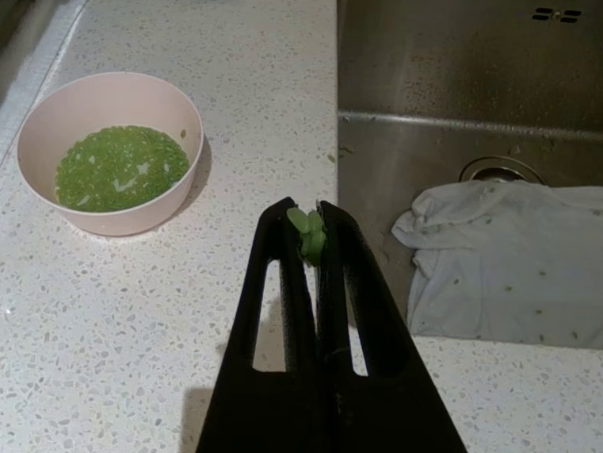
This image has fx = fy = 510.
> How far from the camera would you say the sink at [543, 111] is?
64.8 cm
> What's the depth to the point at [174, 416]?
27.7 cm
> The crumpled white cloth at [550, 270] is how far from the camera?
56.3 cm
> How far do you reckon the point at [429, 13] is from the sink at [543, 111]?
20.1 cm
